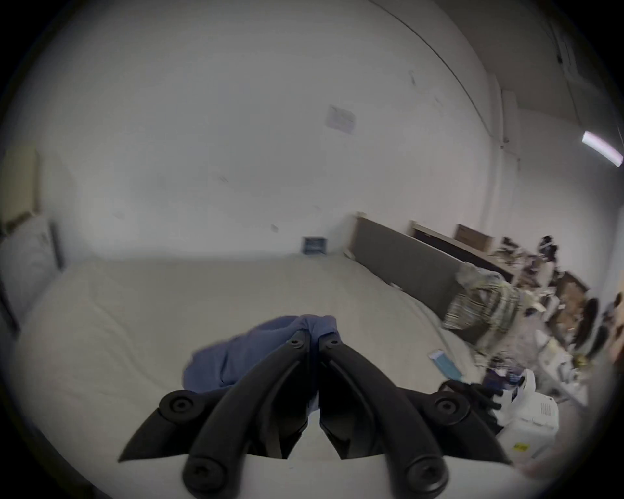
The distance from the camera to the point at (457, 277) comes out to 63 cm.
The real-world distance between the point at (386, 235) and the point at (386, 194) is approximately 57 cm.
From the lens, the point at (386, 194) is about 144 cm away.
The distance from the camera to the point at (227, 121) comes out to 76 cm.
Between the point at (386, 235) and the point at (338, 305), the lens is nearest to the point at (338, 305).
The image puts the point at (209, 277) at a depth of 79 cm.
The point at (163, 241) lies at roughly 83 cm from the camera.
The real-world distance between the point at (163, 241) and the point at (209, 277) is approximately 40 cm.
